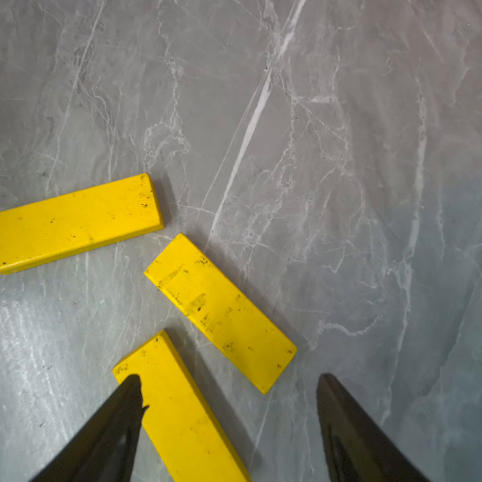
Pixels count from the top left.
the yellow bar at (180, 424) ahead of fingertips along the gripper's axis (m):
0.022
Image-frame vertical shift to point the fingers at the yellow block at (30, 235):
up
camera-to-yellow block at (30, 235) distance (m):
0.143
the yellow bar at (180, 424) vertical alignment error from the gripper axis, hand camera (m):
down: 0.056
sideways move to the yellow block at (30, 235) (m):
left: 0.106
sideways alignment to the yellow bar at (180, 424) (m):
left: 0.026
